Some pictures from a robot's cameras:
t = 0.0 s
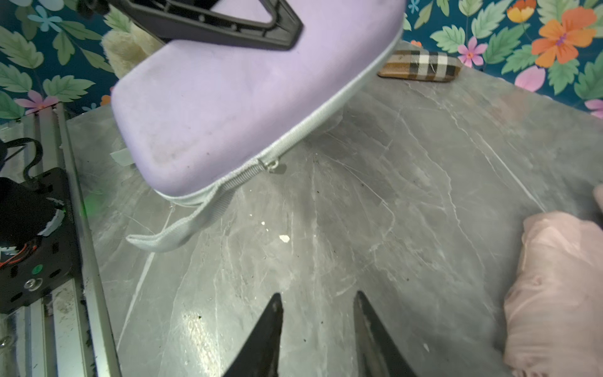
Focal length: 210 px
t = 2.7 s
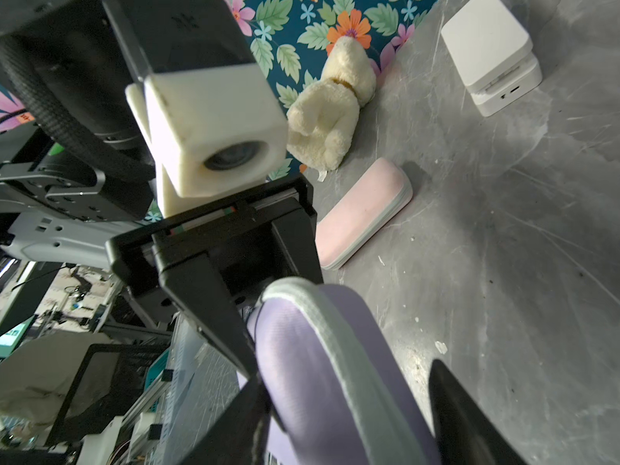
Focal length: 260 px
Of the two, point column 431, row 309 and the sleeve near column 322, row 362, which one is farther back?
point column 431, row 309
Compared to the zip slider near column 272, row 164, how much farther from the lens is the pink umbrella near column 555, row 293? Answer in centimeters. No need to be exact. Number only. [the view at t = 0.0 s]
6
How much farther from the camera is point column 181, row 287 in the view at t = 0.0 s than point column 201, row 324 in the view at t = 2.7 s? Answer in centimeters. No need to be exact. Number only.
12
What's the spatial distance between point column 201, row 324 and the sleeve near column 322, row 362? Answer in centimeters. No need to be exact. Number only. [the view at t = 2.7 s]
7
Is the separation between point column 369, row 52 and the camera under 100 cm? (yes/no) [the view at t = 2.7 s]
yes
